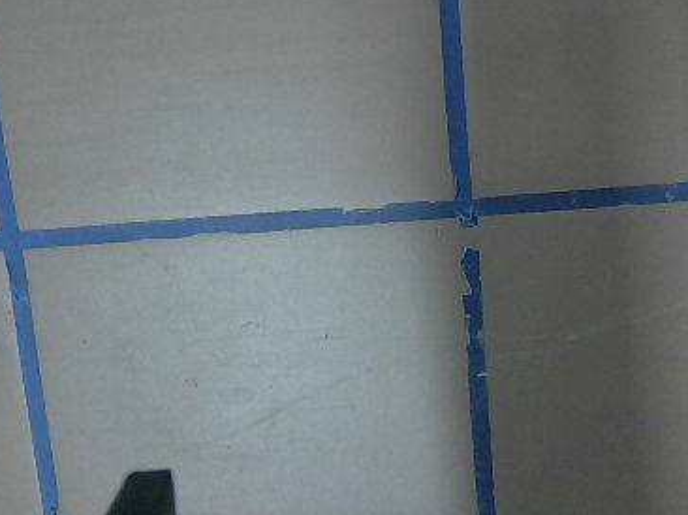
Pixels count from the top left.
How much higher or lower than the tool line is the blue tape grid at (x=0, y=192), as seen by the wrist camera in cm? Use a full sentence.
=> The TCP, moving up or down in the tool frame to center on the blue tape grid at (x=0, y=192), needs to go 1.3 cm up.
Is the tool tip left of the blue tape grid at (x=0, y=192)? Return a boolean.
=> False
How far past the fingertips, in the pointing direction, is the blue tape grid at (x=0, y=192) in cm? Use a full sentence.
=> Only counting the approach direction, the blue tape grid at (x=0, y=192) is forward of the fingertip plane by 29.7 cm.
